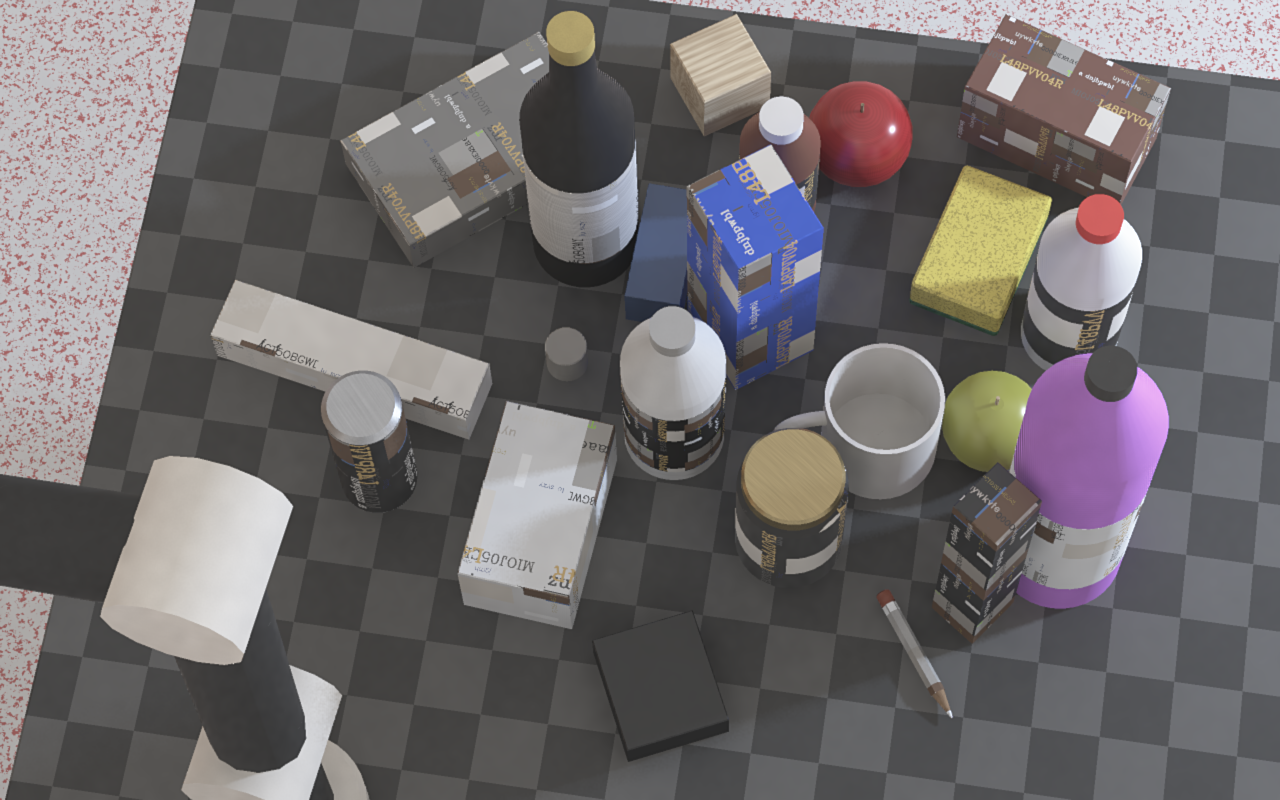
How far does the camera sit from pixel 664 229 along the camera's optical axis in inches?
87.16

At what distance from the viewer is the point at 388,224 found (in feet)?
7.38

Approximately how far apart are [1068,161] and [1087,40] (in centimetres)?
96.2

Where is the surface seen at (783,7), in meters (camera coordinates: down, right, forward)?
(-0.395, 0.145, 3.182)

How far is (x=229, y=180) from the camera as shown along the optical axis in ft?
7.48

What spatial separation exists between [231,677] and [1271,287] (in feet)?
2.88

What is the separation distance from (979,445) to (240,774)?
0.56 m

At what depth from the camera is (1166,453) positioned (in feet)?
7.17

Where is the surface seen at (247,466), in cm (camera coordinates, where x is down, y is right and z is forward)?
(4.6, -27.3, 219.4)

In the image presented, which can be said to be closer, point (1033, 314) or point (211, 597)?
point (211, 597)

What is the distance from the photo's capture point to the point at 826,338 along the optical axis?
2224 mm

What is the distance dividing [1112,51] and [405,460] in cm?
127.1

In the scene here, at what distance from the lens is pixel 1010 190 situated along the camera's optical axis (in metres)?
2.23

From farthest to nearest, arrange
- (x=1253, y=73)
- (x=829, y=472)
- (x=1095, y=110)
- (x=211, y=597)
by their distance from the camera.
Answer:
(x=1253, y=73) → (x=1095, y=110) → (x=829, y=472) → (x=211, y=597)

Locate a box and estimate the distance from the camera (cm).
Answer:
(660, 686), 209.8 cm

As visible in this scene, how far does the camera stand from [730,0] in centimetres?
318.7

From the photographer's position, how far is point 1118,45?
3.16m

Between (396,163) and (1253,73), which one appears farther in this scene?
(1253,73)
